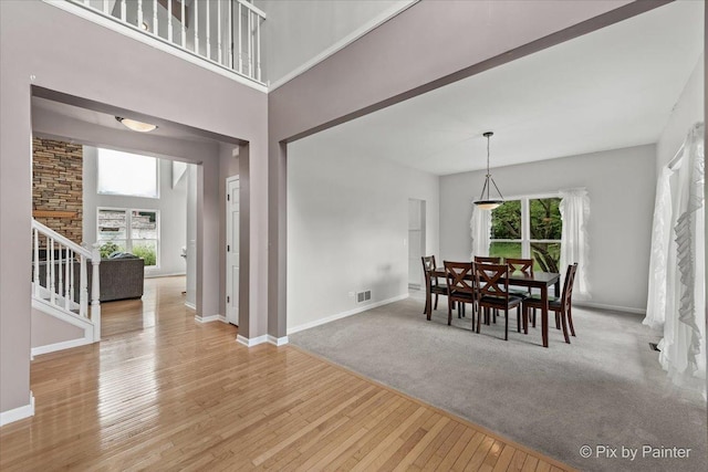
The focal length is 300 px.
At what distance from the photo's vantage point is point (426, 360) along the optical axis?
2975 millimetres

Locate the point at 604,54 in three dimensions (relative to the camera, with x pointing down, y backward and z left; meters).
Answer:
(-1.42, -2.32, -1.96)

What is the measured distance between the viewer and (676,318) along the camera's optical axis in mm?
2553

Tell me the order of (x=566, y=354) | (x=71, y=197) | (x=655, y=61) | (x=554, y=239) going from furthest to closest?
(x=71, y=197), (x=554, y=239), (x=566, y=354), (x=655, y=61)

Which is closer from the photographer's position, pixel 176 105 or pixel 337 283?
pixel 176 105

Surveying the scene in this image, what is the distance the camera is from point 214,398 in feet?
7.50

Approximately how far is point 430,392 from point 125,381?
257 centimetres

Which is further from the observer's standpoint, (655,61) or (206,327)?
(206,327)

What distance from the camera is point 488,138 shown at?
4309mm

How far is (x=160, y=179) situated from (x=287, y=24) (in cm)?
738

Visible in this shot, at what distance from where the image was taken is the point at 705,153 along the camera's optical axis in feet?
4.38

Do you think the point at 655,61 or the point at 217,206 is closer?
the point at 655,61

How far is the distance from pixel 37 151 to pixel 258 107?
22.6 feet

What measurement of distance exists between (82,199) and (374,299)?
7.76 metres

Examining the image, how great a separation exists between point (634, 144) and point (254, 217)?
19.0 feet

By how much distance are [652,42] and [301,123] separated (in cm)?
289

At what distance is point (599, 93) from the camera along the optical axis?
294 centimetres

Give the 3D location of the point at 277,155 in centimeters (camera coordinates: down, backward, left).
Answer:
(-92, -338, 88)

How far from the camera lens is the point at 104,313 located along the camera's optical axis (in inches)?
186

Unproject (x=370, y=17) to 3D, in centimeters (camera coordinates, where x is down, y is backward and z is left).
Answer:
(-208, -281, -15)

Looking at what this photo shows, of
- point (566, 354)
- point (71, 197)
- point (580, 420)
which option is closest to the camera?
point (580, 420)

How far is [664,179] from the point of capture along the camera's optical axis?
3.63 metres

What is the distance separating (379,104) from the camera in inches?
96.6
